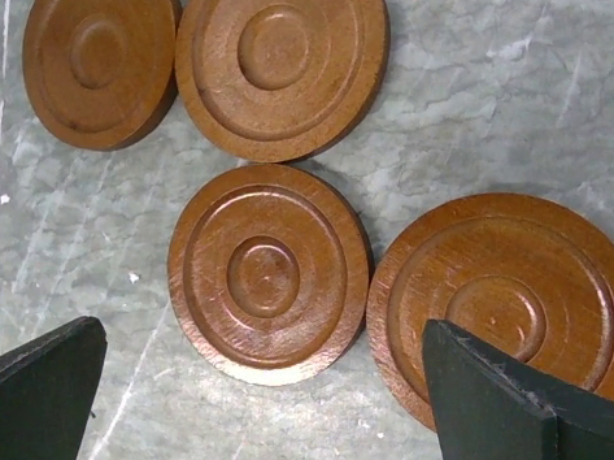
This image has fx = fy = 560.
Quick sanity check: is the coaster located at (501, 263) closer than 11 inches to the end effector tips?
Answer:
Yes
